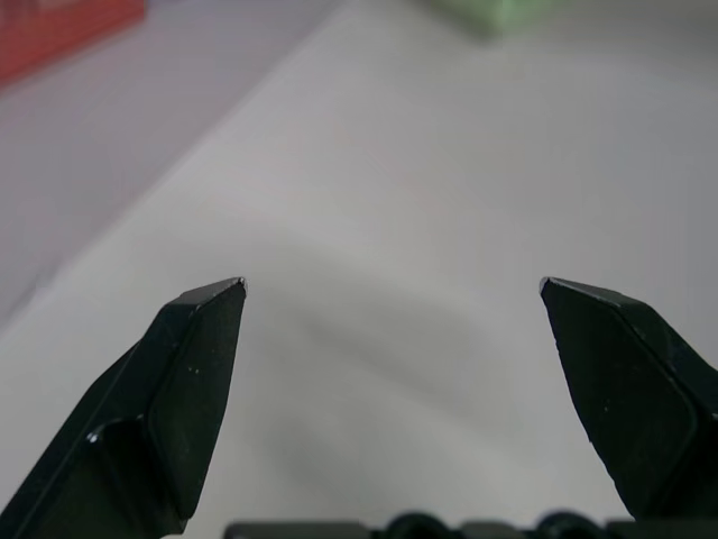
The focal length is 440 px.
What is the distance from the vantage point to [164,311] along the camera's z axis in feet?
0.242

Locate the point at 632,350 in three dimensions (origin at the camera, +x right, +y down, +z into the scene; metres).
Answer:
(0.044, 0.013, 0.071)

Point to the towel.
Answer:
[505,12]

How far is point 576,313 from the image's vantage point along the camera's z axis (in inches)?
3.50

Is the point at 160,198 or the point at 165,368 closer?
the point at 165,368

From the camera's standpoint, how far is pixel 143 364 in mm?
64

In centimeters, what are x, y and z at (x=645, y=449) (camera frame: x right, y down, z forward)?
(4.5, 2.8, 6.8)

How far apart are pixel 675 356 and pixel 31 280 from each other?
13.25 inches

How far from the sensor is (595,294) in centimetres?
8.3

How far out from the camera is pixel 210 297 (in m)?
0.081

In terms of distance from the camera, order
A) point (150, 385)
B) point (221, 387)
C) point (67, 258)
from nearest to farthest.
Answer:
point (150, 385)
point (221, 387)
point (67, 258)

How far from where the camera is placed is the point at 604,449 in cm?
7.7

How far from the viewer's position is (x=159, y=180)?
0.992 feet

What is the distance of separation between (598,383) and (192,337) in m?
0.071

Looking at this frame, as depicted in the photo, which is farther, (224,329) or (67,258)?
(67,258)

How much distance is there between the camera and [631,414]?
0.071 meters

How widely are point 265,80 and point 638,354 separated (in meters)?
0.328

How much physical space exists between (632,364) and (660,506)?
0.068 feet
